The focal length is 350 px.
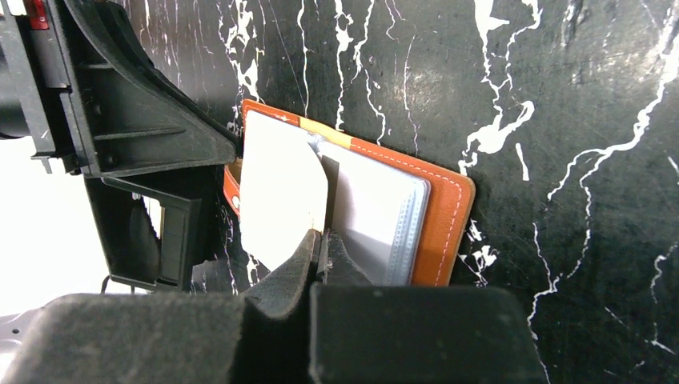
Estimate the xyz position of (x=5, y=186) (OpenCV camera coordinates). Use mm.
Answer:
(-611, -16, 627)

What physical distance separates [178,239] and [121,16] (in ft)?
0.531

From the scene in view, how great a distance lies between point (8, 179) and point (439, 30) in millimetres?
820

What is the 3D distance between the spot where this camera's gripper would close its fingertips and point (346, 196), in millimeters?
20

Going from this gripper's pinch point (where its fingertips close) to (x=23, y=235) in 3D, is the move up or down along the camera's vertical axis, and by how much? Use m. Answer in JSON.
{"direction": "down", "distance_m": 0.059}

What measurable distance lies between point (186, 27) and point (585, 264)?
12.71 inches

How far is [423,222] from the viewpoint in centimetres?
12.7

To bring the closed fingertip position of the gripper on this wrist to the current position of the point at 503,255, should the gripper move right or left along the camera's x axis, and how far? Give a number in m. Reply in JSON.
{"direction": "right", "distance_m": 0.061}

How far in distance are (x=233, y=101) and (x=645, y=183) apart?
0.750ft

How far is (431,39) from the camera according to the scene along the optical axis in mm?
120

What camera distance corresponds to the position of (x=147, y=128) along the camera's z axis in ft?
0.678

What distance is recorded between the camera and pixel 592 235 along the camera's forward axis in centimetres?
9.2

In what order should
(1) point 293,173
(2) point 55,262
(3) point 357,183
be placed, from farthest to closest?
(2) point 55,262 > (1) point 293,173 > (3) point 357,183

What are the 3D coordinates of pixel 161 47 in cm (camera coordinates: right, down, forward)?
(-18.4, -15.2, 35.4)

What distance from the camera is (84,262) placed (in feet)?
2.392

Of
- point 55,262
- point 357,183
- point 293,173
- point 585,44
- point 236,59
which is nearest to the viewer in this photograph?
point 585,44

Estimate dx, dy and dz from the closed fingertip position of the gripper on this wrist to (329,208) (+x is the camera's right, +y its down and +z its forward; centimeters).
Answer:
(0.3, -1.2, 1.1)

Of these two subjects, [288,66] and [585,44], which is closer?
[585,44]

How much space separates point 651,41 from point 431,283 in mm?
92

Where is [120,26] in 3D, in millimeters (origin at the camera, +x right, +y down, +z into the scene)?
(-134, -103, 209)

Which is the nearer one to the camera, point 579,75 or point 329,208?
point 579,75

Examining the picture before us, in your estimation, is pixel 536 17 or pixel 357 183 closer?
pixel 536 17

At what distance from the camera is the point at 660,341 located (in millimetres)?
85

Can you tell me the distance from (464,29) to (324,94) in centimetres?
7.4

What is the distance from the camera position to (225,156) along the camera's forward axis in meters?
0.224

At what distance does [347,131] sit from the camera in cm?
15.9

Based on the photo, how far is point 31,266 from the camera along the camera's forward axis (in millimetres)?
670
